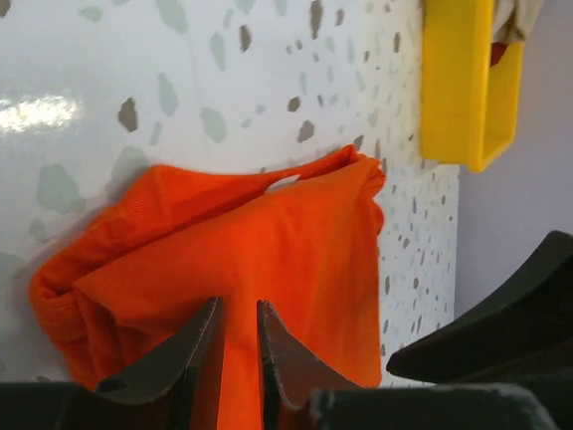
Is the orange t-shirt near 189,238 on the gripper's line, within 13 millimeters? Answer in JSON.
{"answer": false}

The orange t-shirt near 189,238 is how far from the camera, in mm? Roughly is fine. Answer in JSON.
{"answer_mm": 153}

